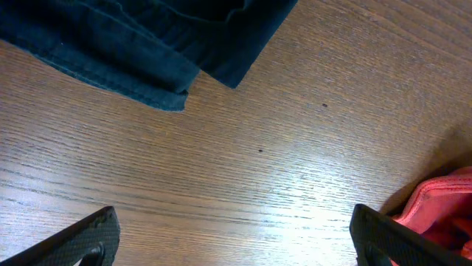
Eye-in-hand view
Which one is closer to the fingertips here, the navy garment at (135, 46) or the wrinkled orange cloth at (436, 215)?
Answer:
the navy garment
